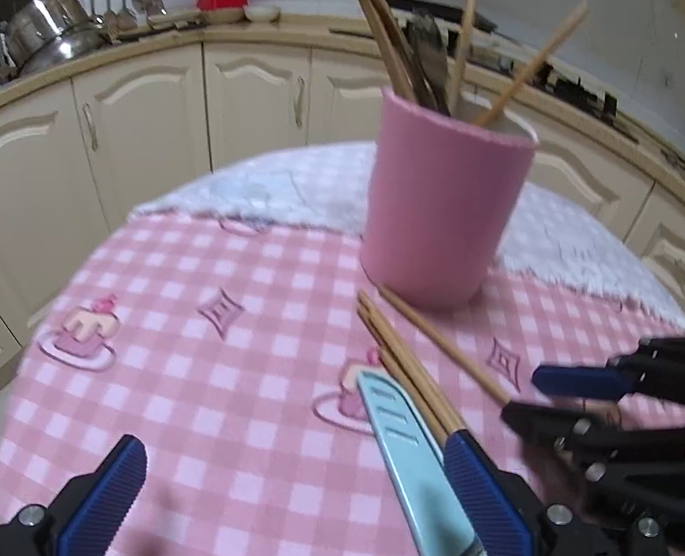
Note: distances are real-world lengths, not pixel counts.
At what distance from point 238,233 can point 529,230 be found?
9.65 inches

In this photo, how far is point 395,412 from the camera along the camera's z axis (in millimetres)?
158

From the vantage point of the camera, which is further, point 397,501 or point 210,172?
point 210,172

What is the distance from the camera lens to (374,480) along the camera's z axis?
0.445 ft

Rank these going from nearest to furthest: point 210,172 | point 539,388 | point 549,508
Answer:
point 549,508 → point 539,388 → point 210,172

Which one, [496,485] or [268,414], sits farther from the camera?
[268,414]

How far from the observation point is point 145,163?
3.206 ft

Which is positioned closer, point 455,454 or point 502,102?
point 455,454

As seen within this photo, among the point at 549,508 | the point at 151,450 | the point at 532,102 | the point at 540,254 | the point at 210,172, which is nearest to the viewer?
the point at 549,508

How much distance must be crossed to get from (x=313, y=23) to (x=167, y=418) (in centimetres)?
158.9

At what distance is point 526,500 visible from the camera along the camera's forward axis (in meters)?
0.070

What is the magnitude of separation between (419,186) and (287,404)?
11.7 centimetres

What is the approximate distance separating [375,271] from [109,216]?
3.379 feet

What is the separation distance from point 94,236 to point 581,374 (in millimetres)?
1158

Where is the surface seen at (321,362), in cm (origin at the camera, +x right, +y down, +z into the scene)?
(-1.0, 4.1, 17.6)

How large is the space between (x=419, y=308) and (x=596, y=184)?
657mm

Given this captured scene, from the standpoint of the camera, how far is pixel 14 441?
0.111 m

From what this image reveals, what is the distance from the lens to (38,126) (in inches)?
24.42

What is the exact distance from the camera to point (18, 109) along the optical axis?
1.803ft

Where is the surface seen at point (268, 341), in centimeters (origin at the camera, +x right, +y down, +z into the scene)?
(-3.7, 3.2, 18.1)

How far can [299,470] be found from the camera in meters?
0.134

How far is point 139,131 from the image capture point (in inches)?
35.52

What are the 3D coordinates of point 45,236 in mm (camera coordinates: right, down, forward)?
(-790, -147, 762)
